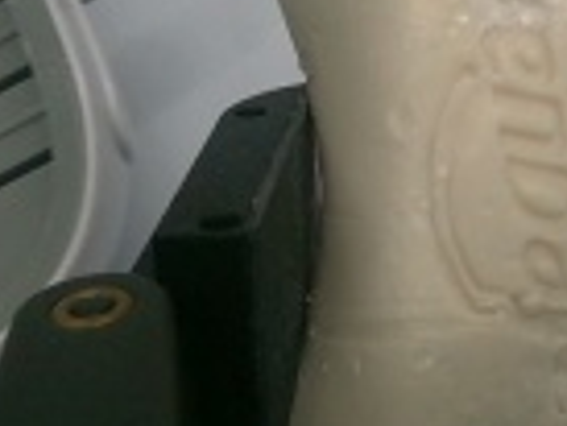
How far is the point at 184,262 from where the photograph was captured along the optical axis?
78mm

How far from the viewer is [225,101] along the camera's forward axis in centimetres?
21.0

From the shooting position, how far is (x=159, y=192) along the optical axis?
0.21 meters

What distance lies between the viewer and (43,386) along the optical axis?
0.224 ft

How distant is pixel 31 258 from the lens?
0.16 meters

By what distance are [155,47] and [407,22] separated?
0.13 metres

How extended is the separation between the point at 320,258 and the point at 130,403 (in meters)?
0.03

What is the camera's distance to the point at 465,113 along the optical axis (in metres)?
0.09

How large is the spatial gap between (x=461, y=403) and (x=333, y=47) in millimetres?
38

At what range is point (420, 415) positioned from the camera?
8.6 centimetres

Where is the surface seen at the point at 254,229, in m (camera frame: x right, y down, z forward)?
(-0.002, 0.001, 0.078)

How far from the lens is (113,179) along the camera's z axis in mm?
164

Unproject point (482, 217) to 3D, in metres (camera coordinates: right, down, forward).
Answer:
(0.020, 0.000, 0.087)

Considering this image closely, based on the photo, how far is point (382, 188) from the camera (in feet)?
0.29

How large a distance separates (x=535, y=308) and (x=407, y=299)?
13 mm

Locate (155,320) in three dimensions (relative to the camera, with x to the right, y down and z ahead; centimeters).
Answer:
(-1.0, 0.9, 7.5)
